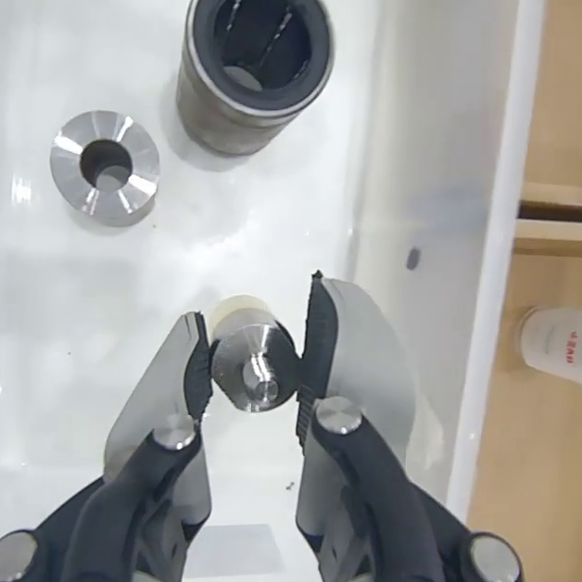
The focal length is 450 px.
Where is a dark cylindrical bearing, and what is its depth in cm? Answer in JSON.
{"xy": [257, 46], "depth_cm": 17.5}
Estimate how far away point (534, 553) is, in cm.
29.7
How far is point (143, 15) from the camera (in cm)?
19.8
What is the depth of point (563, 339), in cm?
23.5
